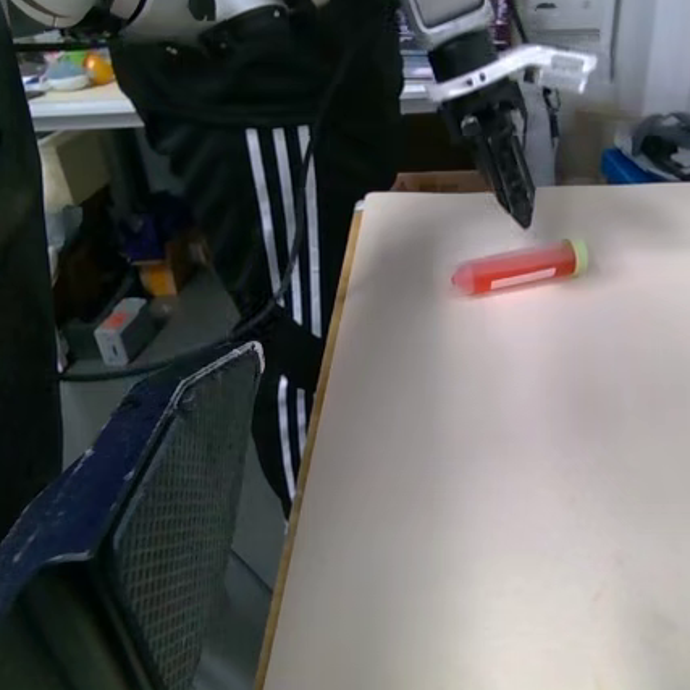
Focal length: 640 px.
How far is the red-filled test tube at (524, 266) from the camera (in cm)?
52.8
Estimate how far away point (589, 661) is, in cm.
25.4
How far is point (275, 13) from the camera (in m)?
0.435
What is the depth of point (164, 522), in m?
0.066
